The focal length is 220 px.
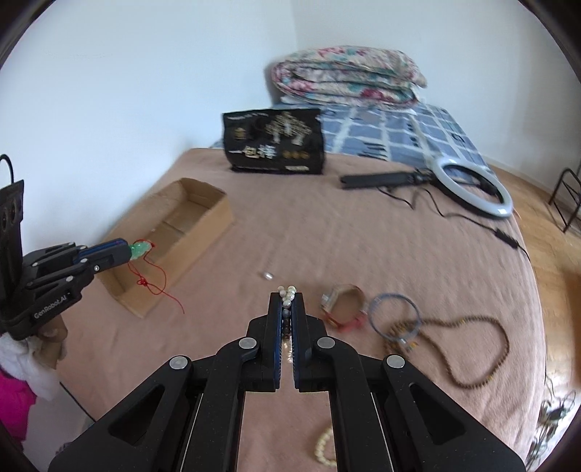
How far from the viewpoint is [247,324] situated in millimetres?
270

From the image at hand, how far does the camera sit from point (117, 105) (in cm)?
36.6

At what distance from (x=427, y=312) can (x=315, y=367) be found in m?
0.25

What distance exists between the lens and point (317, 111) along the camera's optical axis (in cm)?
39.1

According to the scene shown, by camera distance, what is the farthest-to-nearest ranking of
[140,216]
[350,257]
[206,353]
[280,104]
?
[280,104] → [140,216] → [350,257] → [206,353]

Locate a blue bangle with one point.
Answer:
(394, 314)

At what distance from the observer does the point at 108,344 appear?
0.26m

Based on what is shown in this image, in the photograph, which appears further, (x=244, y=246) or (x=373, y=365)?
(x=244, y=246)

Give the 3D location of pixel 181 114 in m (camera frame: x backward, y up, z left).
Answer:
(-0.576, 0.403, 0.333)

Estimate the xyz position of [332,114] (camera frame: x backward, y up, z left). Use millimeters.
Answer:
(-817, 532, -200)

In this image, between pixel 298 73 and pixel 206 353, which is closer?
pixel 206 353

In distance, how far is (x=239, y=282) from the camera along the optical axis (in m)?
0.32

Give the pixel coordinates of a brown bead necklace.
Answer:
[483,349]

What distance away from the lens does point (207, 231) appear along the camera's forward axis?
35.0 cm

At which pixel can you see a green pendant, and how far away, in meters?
(140, 250), 0.180 meters

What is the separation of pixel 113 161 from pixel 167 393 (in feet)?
1.97

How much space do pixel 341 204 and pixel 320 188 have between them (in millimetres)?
65

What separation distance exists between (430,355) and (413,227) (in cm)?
22.0

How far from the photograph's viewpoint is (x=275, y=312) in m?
0.10

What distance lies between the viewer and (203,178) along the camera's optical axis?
53.3 centimetres
